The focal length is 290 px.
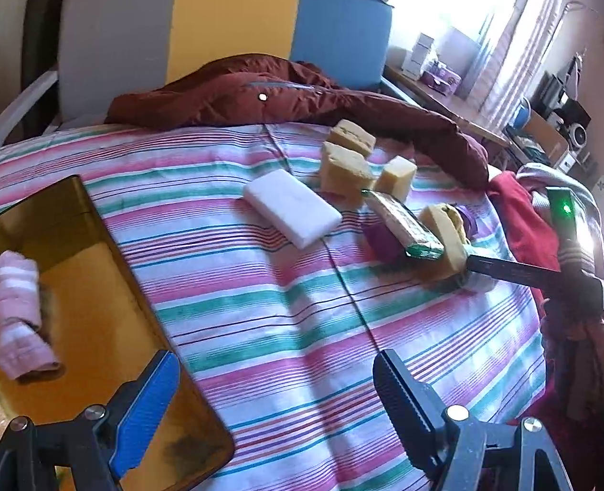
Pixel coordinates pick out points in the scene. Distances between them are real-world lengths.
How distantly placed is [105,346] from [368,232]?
279mm

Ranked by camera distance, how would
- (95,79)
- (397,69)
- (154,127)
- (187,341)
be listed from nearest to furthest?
(187,341)
(154,127)
(95,79)
(397,69)

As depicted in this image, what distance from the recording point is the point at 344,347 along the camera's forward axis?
0.754ft

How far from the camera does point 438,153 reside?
21.01 inches

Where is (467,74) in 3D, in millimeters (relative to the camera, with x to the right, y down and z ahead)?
(985, -1015, 1311)

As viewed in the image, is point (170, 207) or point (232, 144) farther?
point (232, 144)

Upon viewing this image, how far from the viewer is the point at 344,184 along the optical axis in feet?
1.091

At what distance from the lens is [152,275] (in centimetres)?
22.6

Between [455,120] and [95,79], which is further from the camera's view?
[455,120]

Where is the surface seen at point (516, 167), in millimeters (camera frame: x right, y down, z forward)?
(1380, -523, 1465)

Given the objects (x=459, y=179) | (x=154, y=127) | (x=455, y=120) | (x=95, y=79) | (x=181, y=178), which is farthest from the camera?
(x=455, y=120)

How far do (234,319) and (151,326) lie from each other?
0.067 metres

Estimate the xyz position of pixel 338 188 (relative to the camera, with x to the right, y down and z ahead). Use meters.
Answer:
(0.043, -0.066, 0.338)

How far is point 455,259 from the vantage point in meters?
0.291

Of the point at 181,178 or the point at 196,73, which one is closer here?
the point at 181,178

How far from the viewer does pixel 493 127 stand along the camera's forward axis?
1.218 metres

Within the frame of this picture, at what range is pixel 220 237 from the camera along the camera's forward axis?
0.885 feet

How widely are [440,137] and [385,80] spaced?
2.172 feet

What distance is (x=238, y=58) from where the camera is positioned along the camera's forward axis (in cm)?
46.9

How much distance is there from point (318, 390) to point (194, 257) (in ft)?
0.509

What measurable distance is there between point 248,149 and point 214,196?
0.396 ft

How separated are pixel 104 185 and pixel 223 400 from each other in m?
0.266

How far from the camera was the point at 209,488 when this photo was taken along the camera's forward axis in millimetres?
133
